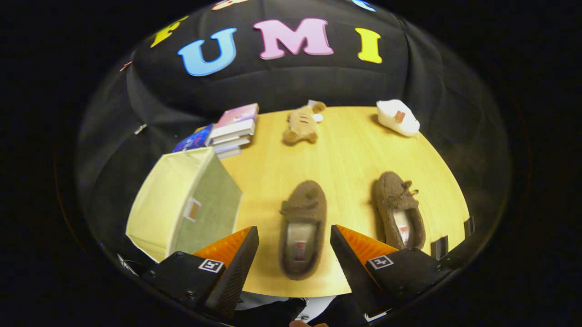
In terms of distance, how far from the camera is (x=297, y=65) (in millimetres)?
545

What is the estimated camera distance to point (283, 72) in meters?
0.57

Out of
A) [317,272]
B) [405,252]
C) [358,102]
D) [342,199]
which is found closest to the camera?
[405,252]

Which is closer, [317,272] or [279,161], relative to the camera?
[317,272]

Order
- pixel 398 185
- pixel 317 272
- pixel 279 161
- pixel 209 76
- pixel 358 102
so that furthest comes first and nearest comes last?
pixel 358 102 → pixel 209 76 → pixel 279 161 → pixel 398 185 → pixel 317 272

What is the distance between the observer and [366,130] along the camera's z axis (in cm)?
51.1

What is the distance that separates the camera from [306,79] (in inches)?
24.13

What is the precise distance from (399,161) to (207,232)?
53.5 centimetres

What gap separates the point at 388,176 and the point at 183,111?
1092 millimetres

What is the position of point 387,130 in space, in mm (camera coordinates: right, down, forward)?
(372, -181, 497)

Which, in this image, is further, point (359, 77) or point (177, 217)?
point (359, 77)

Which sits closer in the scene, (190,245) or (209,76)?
(190,245)

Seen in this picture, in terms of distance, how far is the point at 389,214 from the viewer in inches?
8.90

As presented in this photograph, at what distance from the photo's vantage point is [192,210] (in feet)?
0.61

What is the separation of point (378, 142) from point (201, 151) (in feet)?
1.72

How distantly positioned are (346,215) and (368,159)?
218 millimetres

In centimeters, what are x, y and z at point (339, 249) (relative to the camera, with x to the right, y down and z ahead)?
(3.8, 7.9, 10.6)

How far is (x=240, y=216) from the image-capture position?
0.33 metres

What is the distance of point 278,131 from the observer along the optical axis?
22.84 inches

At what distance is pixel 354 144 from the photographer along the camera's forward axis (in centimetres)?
46.5

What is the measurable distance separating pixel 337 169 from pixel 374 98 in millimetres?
682

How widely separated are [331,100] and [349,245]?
2.654 ft

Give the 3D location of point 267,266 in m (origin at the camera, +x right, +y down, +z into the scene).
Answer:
(-0.054, 0.217, 0.228)
